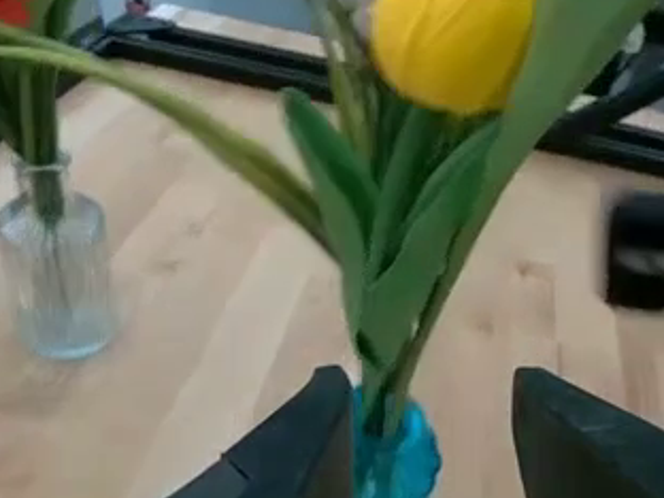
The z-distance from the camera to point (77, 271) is 40.5 centimetres.
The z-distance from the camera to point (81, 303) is 41.9 centimetres.
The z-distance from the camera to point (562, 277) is 55.9 centimetres.
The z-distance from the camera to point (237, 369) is 44.2 centimetres.
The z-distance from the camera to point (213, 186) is 60.8 centimetres.
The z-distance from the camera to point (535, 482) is 9.3 centimetres.
